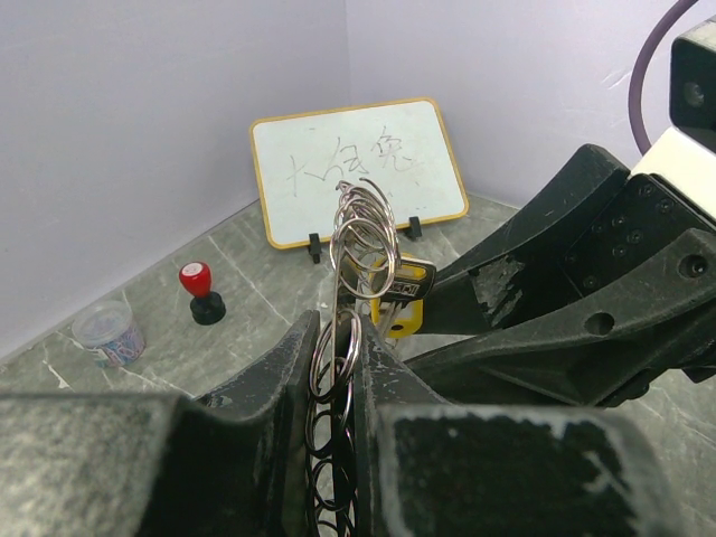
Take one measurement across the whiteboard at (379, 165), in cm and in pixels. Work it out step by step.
Physical size ≈ 29.8 cm
Edges: (258, 186), (451, 153)
Size in pixels = √((451 − 258)² + (186 − 153)²) = 196 px
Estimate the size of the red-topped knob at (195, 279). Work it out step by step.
Physical size ≈ 3.9 cm
Edges: (195, 262), (195, 295)
Size in pixels = 295 − 262 = 33 px
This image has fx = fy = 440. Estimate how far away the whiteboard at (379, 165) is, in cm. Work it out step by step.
Distance from the camera = focal length × physical size / size in pixels = 440 × 29.8 / 196 = 66.9 cm
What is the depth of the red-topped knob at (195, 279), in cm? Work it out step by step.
Distance from the camera = focal length × physical size / size in pixels = 440 × 3.9 / 33 = 52.0 cm
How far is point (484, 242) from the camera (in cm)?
18.8
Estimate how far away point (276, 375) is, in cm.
8.6
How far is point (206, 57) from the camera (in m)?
0.604
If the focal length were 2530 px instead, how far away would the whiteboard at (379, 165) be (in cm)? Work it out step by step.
Distance from the camera = focal length × physical size / size in pixels = 2530 × 29.8 / 196 = 384.7 cm
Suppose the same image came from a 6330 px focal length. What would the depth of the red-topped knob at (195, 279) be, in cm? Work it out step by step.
Distance from the camera = focal length × physical size / size in pixels = 6330 × 3.9 / 33 = 748.1 cm
